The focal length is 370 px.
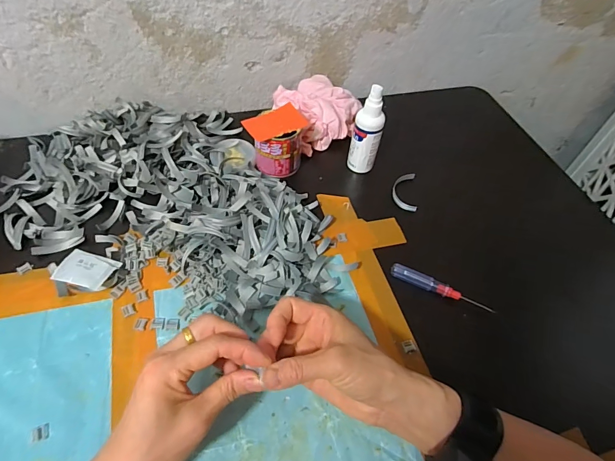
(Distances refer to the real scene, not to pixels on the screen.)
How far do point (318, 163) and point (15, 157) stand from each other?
0.438 meters

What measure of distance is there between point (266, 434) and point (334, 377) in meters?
0.108

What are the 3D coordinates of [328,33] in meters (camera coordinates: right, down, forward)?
(0.032, -0.302, 0.566)

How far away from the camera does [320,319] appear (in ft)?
1.046

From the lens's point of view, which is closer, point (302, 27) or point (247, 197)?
point (247, 197)

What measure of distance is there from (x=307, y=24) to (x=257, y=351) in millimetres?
479

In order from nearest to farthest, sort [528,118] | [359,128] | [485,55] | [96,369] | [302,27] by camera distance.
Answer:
[96,369] → [359,128] → [302,27] → [485,55] → [528,118]

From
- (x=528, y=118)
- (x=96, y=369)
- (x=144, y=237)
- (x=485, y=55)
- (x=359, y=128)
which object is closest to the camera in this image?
(x=96, y=369)

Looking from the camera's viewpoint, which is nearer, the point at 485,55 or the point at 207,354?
the point at 207,354

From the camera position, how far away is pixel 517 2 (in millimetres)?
606

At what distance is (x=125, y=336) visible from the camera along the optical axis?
0.377 meters

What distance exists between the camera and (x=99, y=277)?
398mm

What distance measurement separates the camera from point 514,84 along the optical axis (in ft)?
2.449

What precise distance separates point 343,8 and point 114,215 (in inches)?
17.14

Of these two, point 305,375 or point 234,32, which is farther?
point 234,32

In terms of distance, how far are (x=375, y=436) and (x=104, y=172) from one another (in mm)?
458

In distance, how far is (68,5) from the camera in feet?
1.474

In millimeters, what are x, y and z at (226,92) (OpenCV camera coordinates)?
(-131, -222, 593)

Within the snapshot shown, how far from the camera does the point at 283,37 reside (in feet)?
1.807

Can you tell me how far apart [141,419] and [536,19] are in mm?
821

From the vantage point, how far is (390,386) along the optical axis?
290 mm

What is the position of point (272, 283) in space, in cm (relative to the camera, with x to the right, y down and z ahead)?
(-4.0, 6.1, 42.0)

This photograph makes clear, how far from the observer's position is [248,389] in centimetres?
28.0
